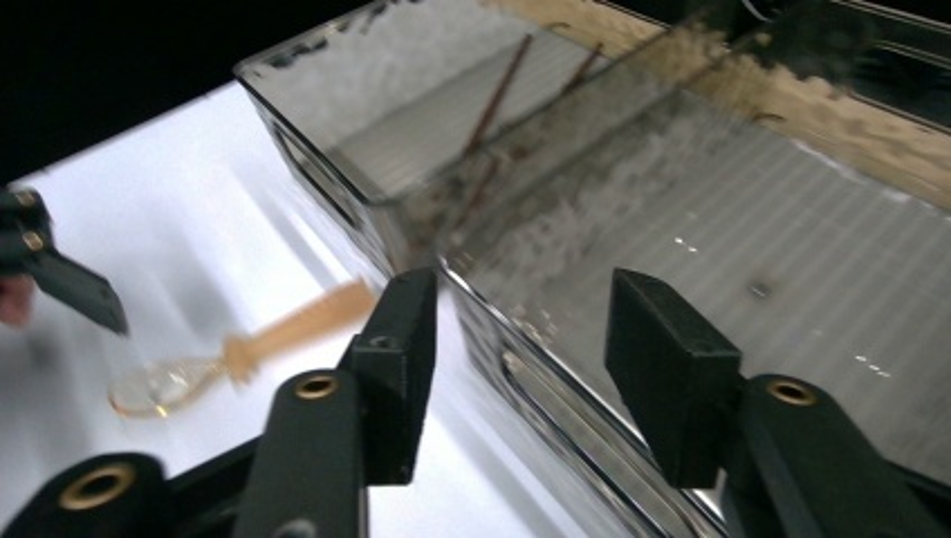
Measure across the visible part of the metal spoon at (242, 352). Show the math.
Real size ≈ 2.0 cm
Edges: (236, 336), (251, 373)
Size in the image = √((251 - 236)² + (373 - 336)²) = 40 px
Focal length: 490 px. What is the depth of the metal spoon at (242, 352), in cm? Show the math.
Depth = focal length × real size / size in the image = 490 × 2.0 / 40 = 24.5 cm
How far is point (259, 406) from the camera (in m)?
0.23
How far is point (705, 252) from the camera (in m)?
0.26
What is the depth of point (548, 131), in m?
0.24
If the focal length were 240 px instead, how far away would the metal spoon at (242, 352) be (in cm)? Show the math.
Depth = focal length × real size / size in the image = 240 × 2.0 / 40 = 12.0 cm
